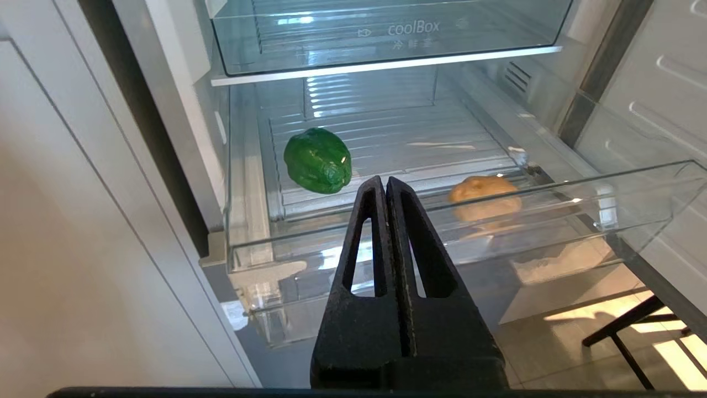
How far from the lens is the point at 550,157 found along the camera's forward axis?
0.514 meters

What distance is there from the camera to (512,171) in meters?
0.562

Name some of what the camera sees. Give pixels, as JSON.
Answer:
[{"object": "glossy dark-green bell pepper", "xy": [317, 160]}, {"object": "pulled-out transparent plastic fridge drawer", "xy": [317, 253]}, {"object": "tan-brown oval potato", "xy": [484, 198]}]

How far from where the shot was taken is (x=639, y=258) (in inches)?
17.30

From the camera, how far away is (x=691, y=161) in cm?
37.3

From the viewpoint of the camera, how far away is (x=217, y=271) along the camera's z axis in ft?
1.519

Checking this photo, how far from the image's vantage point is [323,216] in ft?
1.718

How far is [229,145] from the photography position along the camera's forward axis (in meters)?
0.470
